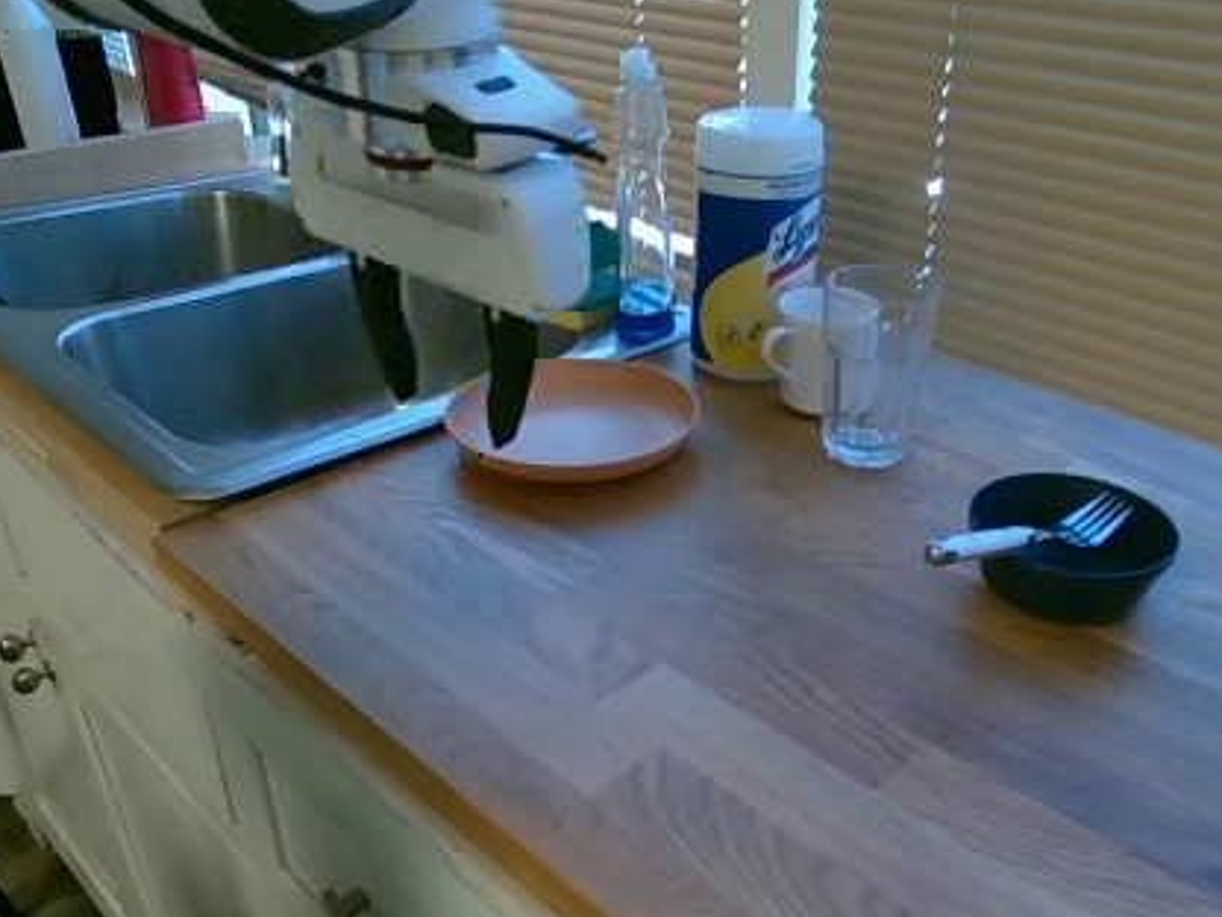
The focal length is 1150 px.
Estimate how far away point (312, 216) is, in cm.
64.6
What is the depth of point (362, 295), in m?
0.664
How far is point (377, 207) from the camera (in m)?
0.606
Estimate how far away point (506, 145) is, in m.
0.520
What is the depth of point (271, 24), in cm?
44.7
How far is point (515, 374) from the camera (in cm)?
62.9
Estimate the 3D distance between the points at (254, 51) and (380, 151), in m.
0.110
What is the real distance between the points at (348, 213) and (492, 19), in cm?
13.6
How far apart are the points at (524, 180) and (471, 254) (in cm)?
5.7
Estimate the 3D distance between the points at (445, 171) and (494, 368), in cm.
11.1
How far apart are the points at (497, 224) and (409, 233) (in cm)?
6.6
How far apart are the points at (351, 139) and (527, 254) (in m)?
0.103
